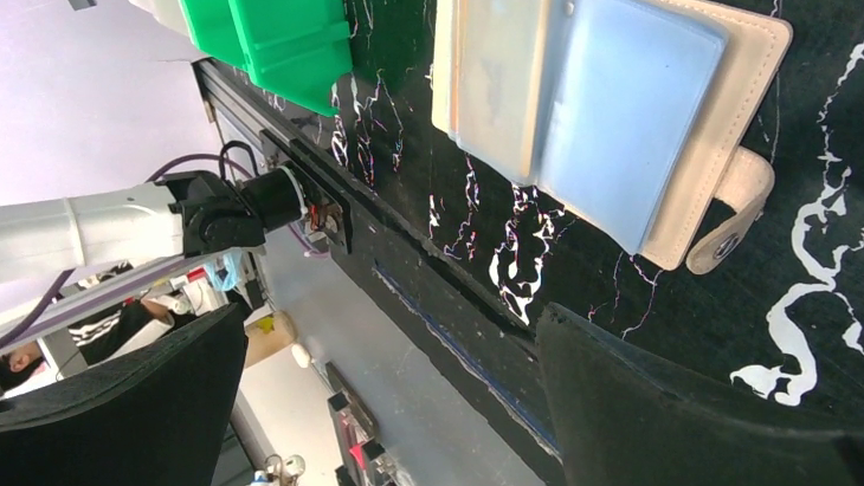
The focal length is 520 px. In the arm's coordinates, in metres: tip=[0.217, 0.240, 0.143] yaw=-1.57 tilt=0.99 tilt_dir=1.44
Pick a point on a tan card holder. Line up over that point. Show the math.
Tan card holder: pixel (748, 49)
Spot straight below the gripper: (646, 175)
Error right in the image ≈ 0.012 m
Error up in the image ≈ 0.053 m
Image right, in the arm's axes = (cos(yaw), sin(yaw)) = (cos(-1.57), sin(-1.57)) = (0.001, -1.000)
Image up, in the arm's axes = (-sin(yaw), cos(yaw)) = (1.000, 0.001)
Move = error right × image right + error up × image up = 0.012 × (0.001, -1.000) + 0.053 × (1.000, 0.001) = (0.053, -0.012) m
Target = tip + move = (0.217, 0.240) + (0.053, -0.012) = (0.270, 0.228) m
Length of the move = √(0.053² + (-0.012)²) = 0.054 m
Already lined up (within 0.02 m)? 0.054 ≥ 0.02, so no
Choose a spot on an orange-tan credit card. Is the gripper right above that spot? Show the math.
Orange-tan credit card: pixel (497, 67)
Spot straight below the gripper: (646, 175)
Error right in the image ≈ -0.084 m
Error up in the image ≈ 0.012 m
Image right, in the arm's axes = (cos(yaw), sin(yaw)) = (cos(-1.57), sin(-1.57)) = (0.001, -1.000)
Image up, in the arm's axes = (-sin(yaw), cos(yaw)) = (1.000, 0.001)
Move = error right × image right + error up × image up = -0.084 × (0.001, -1.000) + 0.012 × (1.000, 0.001) = (0.012, 0.084) m
Target = tip + move = (0.217, 0.240) + (0.012, 0.084) = (0.229, 0.324) m
Length of the move = √(0.012² + 0.084²) = 0.085 m
Lined up (within 0.02 m)? 0.085 ≥ 0.02, so no
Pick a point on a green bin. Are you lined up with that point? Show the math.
Green bin: pixel (273, 15)
Spot straight below the gripper: (646, 175)
Error right in the image ≈ -0.233 m
Error up in the image ≈ 0.000 m
Image right, in the arm's axes = (cos(yaw), sin(yaw)) = (cos(-1.57), sin(-1.57)) = (0.001, -1.000)
Image up, in the arm's axes = (-sin(yaw), cos(yaw)) = (1.000, 0.001)
Move = error right × image right + error up × image up = -0.233 × (0.001, -1.000) + 0.000 × (1.000, 0.001) = (0.000, 0.233) m
Target = tip + move = (0.217, 0.240) + (0.000, 0.233) = (0.217, 0.473) m
Length of the move = √(0.000² + 0.233²) = 0.233 m
Lined up (within 0.02 m)? 0.233 ≥ 0.02, so no
